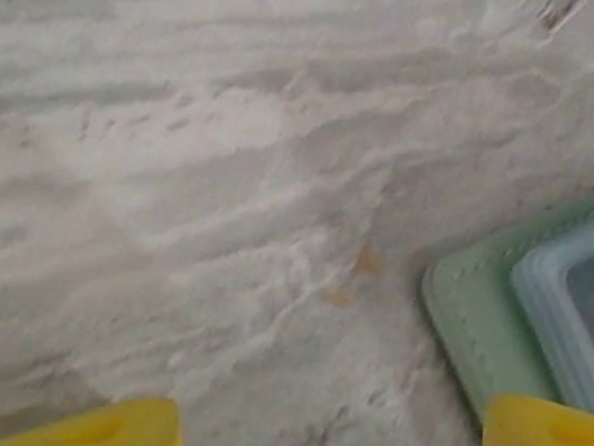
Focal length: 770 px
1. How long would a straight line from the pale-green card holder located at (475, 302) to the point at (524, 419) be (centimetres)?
~3.9 centimetres
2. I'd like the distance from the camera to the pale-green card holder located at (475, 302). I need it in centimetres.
~11.9 centimetres
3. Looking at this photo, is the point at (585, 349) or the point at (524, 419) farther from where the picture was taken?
The point at (585, 349)
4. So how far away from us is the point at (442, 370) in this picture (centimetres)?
~12.0 centimetres
